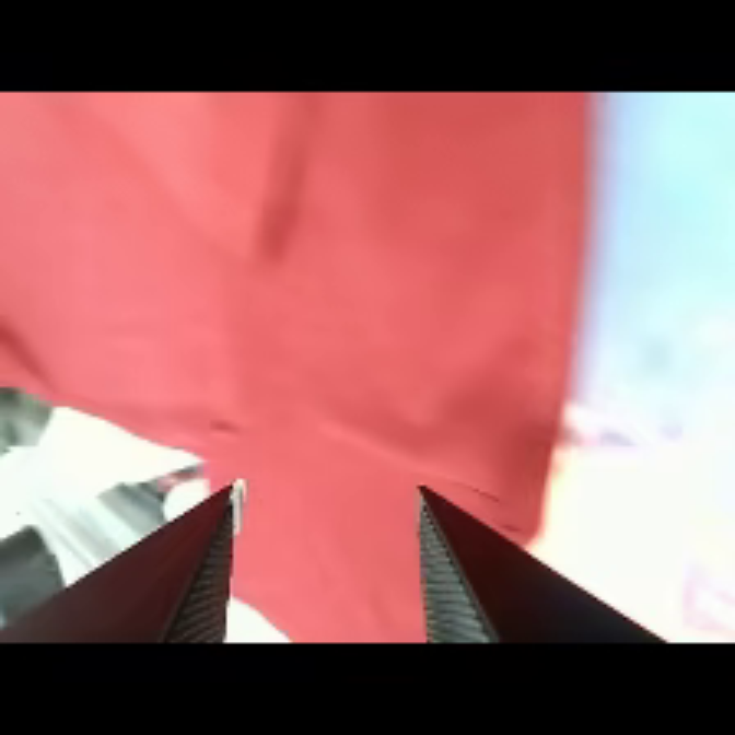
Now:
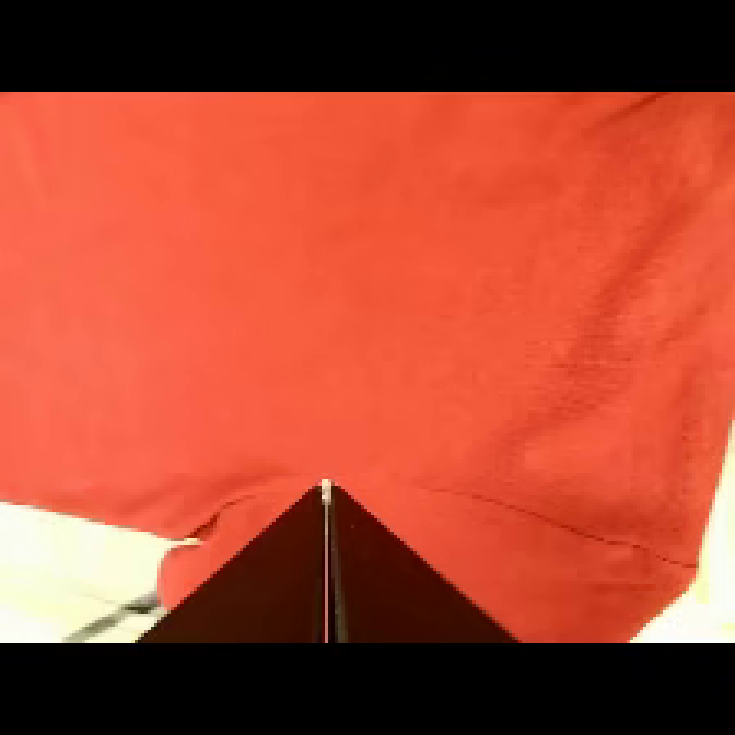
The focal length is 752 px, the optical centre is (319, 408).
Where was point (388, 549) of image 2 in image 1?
on the gripper
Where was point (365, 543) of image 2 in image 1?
on the gripper
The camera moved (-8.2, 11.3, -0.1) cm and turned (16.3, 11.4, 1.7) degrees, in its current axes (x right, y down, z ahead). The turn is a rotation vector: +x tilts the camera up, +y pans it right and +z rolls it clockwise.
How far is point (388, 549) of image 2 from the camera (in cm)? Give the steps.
Same point in image 1: it moves with the camera, so can't triangulate
Estimated depth ~ 15.7 cm
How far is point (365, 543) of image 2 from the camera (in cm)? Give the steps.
Same point in image 1: it moves with the camera, so can't triangulate
Estimated depth ~ 16.1 cm
